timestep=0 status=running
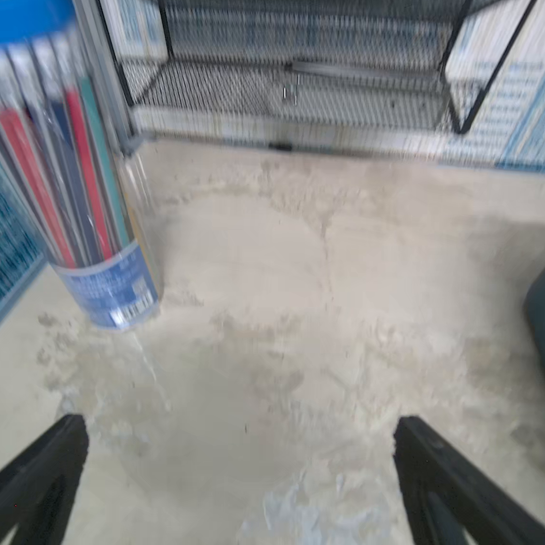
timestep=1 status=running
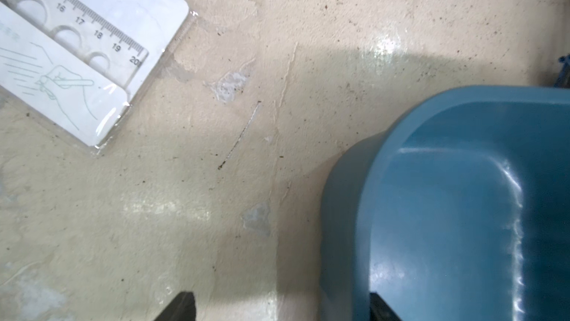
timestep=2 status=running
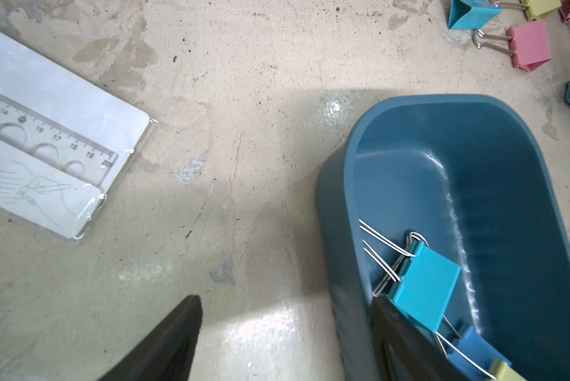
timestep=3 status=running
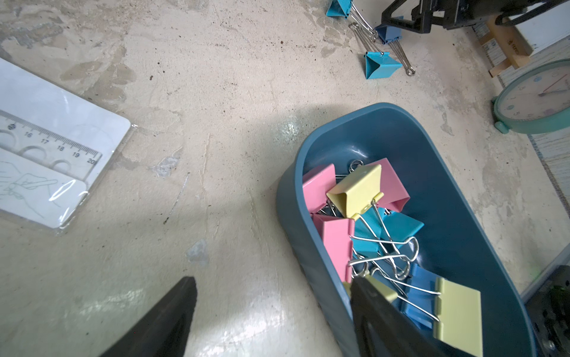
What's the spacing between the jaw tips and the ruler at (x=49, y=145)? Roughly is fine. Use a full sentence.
The gap from the gripper tips to the ruler at (x=49, y=145) is around 0.17 m.
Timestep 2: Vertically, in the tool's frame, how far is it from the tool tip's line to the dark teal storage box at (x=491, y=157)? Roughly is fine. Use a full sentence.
In the wrist view, the vertical jog that puts the tool tip in line with the dark teal storage box at (x=491, y=157) is 0.03 m up.
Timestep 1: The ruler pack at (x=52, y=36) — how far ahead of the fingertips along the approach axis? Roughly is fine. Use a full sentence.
The gripper's remaining advance to be level with the ruler pack at (x=52, y=36) is 0.06 m.
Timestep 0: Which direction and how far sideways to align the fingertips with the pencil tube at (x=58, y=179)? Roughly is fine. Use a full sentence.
In the left-right direction, the pencil tube at (x=58, y=179) is displaced from the claw by 0.09 m to the left.
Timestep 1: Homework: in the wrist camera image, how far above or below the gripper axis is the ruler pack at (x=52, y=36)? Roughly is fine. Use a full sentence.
From the hand camera's perspective, the ruler pack at (x=52, y=36) is offset from the gripper centerline by 0.09 m up.
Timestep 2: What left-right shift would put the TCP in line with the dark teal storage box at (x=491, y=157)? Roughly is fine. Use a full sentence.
To line the gripper up with the dark teal storage box at (x=491, y=157), it needs to move 0.16 m to the right.
